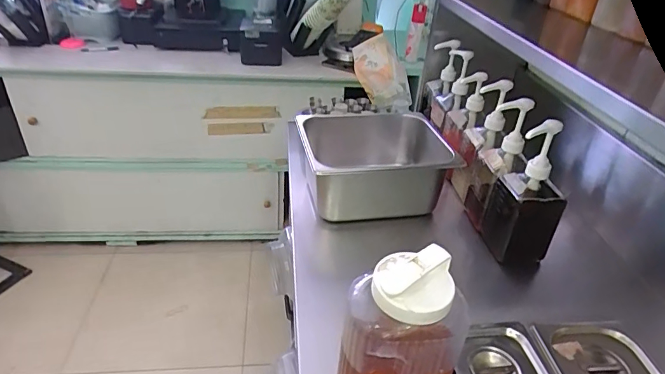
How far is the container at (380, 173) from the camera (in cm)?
102.0
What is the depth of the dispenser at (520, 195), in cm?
84.4
